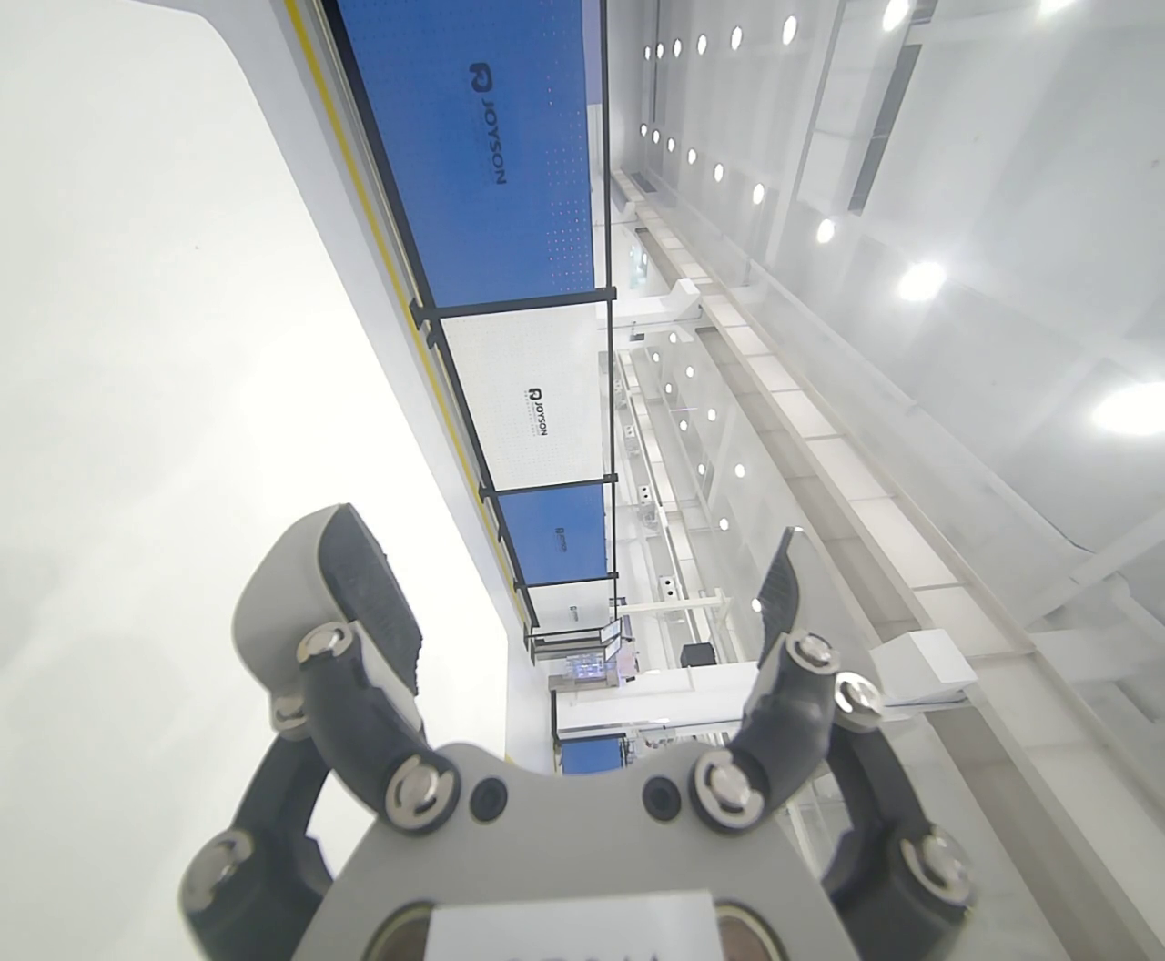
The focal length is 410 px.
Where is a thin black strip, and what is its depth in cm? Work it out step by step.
Pixel: (596, 295)
Edges: (421, 315), (616, 293)
Apparent size = √((616 - 421)² + (315 - 293)²) = 196 px
Actual size ≈ 99.1 cm
Distance = focal length × actual size / apparent size = 410 × 99.1 / 196 = 207.3 cm
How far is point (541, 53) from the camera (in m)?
1.510
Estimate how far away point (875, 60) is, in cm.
309.6
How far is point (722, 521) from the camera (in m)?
5.885
